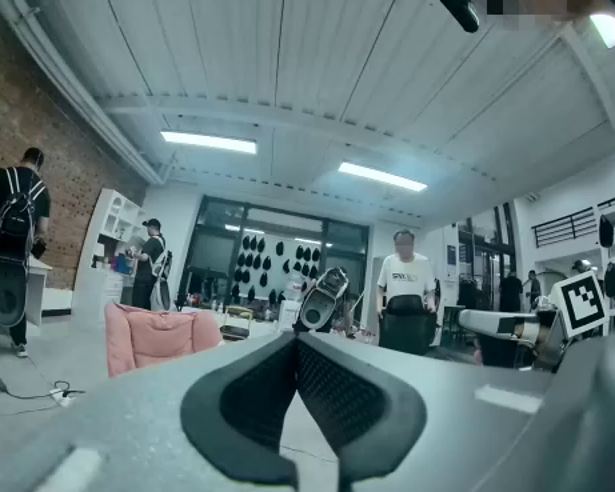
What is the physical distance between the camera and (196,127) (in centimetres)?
219.7

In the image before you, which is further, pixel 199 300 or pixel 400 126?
pixel 199 300

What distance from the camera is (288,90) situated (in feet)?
5.44

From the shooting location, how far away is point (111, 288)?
81.07 inches

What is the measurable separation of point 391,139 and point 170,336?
9.001 feet

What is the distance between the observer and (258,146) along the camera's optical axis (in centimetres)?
258.5

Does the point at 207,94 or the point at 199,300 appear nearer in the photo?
the point at 207,94

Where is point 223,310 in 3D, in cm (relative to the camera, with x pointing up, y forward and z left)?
(-119.0, 342.7, 151.7)

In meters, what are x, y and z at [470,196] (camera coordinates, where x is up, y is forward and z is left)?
(0.826, 3.006, -2.902)

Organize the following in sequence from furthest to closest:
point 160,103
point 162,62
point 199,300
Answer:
point 199,300, point 160,103, point 162,62

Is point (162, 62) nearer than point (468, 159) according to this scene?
Yes

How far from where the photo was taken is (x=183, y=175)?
135.06 inches

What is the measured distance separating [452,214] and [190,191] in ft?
18.05

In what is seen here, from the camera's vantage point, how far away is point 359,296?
3991mm

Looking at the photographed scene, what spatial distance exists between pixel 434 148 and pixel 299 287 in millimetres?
2817

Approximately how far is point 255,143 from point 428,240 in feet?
13.90

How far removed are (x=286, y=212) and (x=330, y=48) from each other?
3140 millimetres

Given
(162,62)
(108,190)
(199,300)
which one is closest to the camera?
(162,62)

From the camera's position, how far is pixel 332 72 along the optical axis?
142.0 cm

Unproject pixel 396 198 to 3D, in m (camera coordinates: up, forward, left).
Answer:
(0.895, 3.620, -1.708)

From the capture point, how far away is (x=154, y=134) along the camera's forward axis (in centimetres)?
228.3

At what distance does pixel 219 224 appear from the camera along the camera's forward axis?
148.57 inches

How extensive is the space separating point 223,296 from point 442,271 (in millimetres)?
4744
